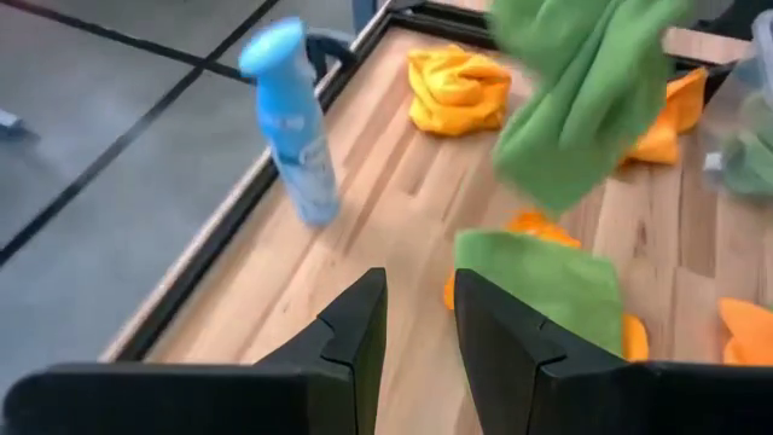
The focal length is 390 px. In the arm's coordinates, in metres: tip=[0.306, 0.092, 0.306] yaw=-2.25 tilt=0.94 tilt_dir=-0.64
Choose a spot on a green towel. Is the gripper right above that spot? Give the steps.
Green towel: at (562, 282)
Where the gripper would land: (419, 427)
Gap right in the image ~ 0.148 m
Gap up in the image ~ 0.123 m
Image right, in the arm's axes = (cos(yaw), sin(yaw)) = (cos(-2.25), sin(-2.25)) = (-0.628, -0.778)
Image up, in the arm's axes = (-sin(yaw), cos(yaw)) = (0.778, -0.628)
Move = gap right * image right + gap up * image up = 0.148 * (-0.628, -0.778) + 0.123 * (0.778, -0.628) = (0.003, -0.192) m
New position = tip + move = (0.306, 0.092) + (0.003, -0.192) = (0.309, -0.100) m
Length of the move = sqrt(0.003**2 + (-0.192)**2) = 0.192 m
Lined up (within 0.02 m)? 0.192 >= 0.02, so no
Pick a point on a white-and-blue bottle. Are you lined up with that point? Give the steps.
White-and-blue bottle: at (272, 59)
Where the gripper would land: (419, 427)
Gap right in the image ~ -0.106 m
Gap up in the image ~ 0.228 m
Image right, in the arm's axes = (cos(yaw), sin(yaw)) = (cos(-2.25), sin(-2.25)) = (-0.628, -0.778)
Image up, in the arm's axes = (-sin(yaw), cos(yaw)) = (0.778, -0.628)
Move = gap right * image right + gap up * image up = -0.106 * (-0.628, -0.778) + 0.228 * (0.778, -0.628) = (0.244, -0.061) m
New position = tip + move = (0.306, 0.092) + (0.244, -0.061) = (0.550, 0.031) m
Length of the move = sqrt(0.244**2 + (-0.061)**2) = 0.252 m
Lined up (within 0.02 m)? 0.252 >= 0.02, so no
